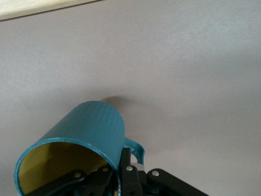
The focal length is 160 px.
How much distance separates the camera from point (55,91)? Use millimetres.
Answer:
It's about 232 millimetres away.
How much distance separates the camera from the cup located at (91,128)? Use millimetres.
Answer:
It's about 130 millimetres away.
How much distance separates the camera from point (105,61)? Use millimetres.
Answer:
It's about 220 millimetres away.
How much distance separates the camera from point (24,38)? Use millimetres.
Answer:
It's about 219 millimetres away.
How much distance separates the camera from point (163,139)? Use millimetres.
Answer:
It's about 239 millimetres away.
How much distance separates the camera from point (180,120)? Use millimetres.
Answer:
It's about 233 millimetres away.
